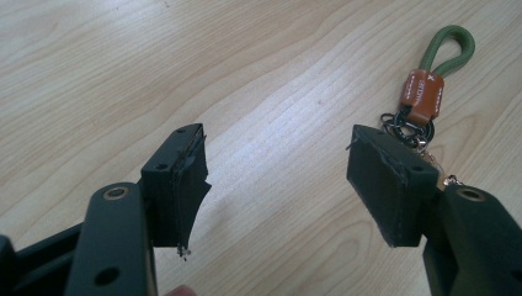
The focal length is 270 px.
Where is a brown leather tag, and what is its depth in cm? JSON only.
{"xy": [425, 83], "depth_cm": 18.2}
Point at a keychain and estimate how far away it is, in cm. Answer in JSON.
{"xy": [408, 125], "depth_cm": 17.7}
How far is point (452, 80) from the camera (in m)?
0.200
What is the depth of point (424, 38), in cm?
21.5
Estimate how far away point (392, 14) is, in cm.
22.2
